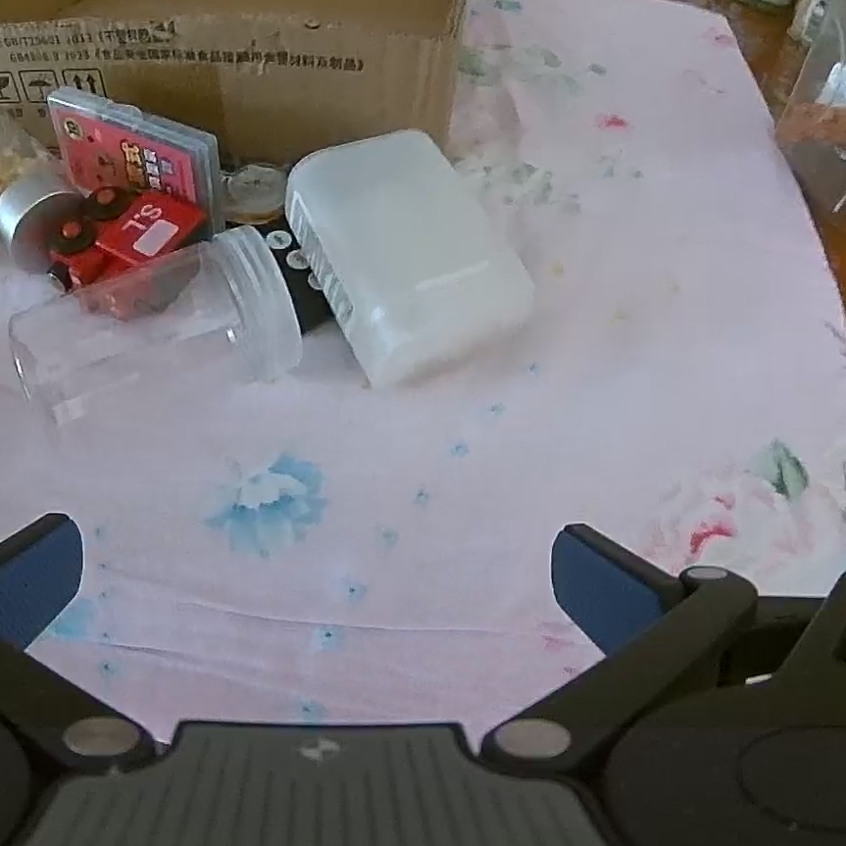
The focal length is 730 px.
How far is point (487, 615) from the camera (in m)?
0.215
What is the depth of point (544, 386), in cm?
26.4
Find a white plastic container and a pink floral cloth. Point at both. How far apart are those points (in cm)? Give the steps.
White plastic container: at (412, 266), depth ≈ 24.5 cm
Pink floral cloth: at (314, 544), depth ≈ 22.9 cm
Offset in the image plane ≈ 9.7 cm
Depth offset = 24.5 - 22.9 = 1.6 cm
Straight-line distance = sqrt(offset in the image plane^2 + depth offset^2) = sqrt(9.7^2 + 1.6^2) = 9.8 cm
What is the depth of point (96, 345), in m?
0.268
